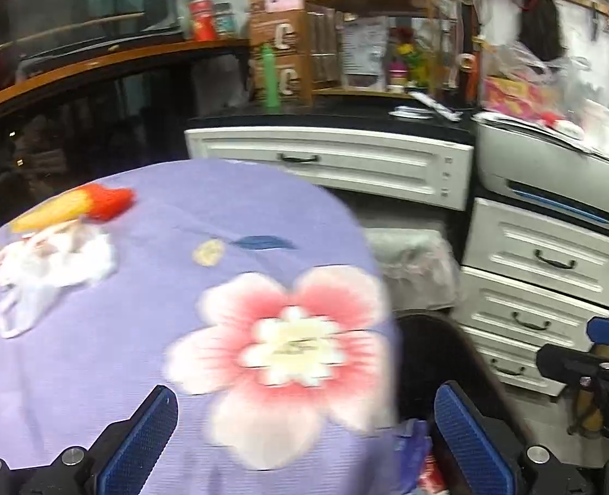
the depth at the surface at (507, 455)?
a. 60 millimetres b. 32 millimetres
a.
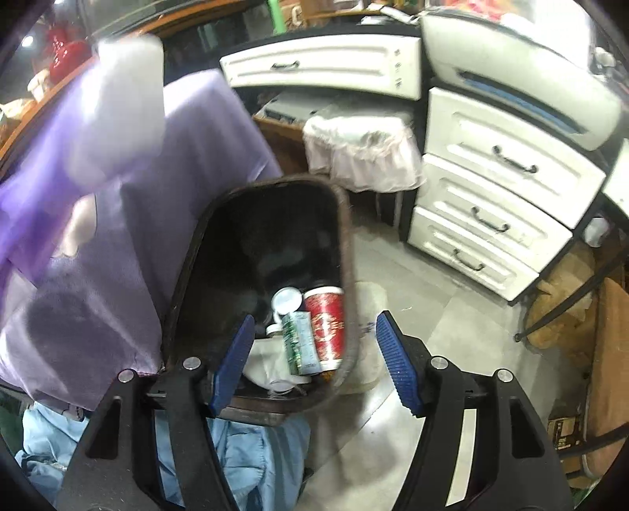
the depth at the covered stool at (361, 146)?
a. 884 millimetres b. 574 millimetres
b.
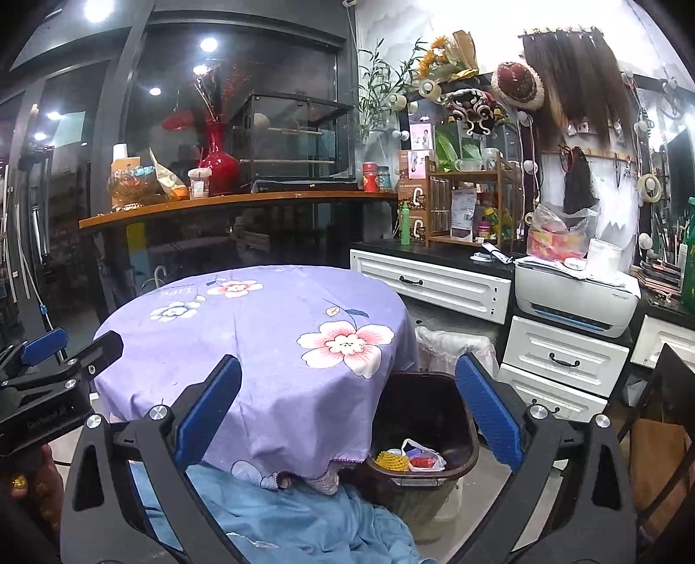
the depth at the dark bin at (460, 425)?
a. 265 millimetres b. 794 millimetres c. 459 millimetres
c.
